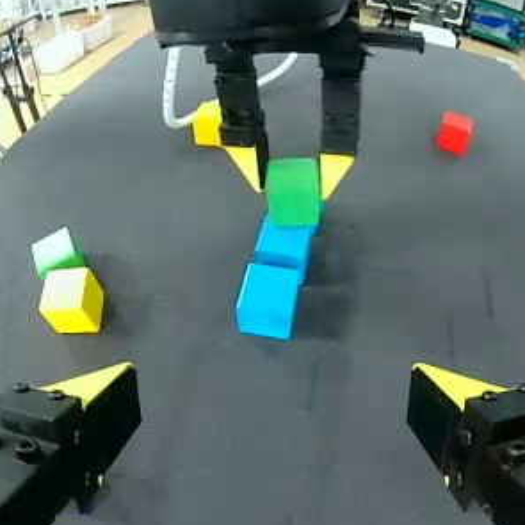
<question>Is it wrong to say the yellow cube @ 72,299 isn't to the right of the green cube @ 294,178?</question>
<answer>No.</answer>
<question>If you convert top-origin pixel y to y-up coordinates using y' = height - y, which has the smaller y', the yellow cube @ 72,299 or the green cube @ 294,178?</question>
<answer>The yellow cube.</answer>
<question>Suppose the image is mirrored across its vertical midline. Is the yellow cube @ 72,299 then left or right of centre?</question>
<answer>Right.</answer>
